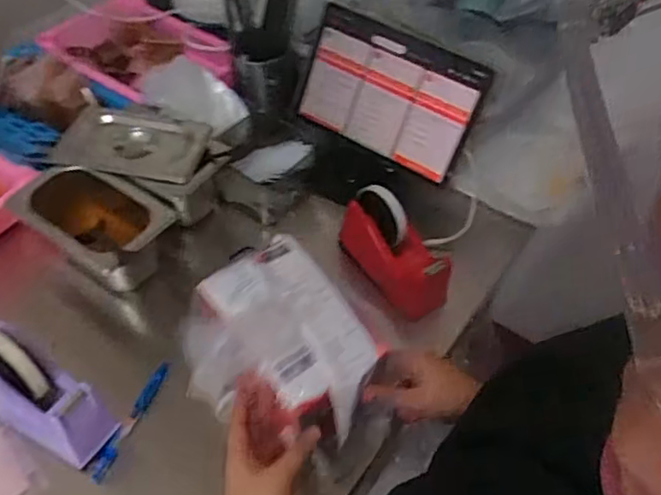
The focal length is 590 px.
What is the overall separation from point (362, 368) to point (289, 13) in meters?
0.560

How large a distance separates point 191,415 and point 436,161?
455 millimetres

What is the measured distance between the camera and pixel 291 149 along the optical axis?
0.804 m

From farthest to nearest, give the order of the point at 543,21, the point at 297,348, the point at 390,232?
1. the point at 543,21
2. the point at 390,232
3. the point at 297,348

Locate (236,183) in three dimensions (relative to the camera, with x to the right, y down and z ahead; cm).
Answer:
(-12.7, -8.7, 79.1)

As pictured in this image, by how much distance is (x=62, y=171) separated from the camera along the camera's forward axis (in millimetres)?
702

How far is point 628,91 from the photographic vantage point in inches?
35.01

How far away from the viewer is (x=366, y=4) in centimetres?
79.3

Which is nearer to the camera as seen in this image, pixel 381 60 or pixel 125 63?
pixel 381 60

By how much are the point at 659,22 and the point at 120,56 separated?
83.1 cm

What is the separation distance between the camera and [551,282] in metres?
1.250

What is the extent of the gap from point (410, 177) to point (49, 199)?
47.2cm

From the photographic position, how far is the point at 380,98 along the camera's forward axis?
2.594ft

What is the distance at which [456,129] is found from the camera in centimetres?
75.9

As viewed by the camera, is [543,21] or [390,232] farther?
[543,21]

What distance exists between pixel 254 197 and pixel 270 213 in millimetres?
30

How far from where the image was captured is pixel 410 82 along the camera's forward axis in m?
0.757

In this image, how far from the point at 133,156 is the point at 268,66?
25.1 centimetres

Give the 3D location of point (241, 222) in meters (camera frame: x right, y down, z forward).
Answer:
(-0.128, -0.036, 0.843)

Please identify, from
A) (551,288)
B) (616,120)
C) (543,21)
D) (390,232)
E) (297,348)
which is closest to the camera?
(297,348)

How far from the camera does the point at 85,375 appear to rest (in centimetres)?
82.1

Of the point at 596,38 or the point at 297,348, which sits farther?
the point at 596,38

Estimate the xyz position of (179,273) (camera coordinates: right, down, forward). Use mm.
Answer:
(-206, 35, 794)
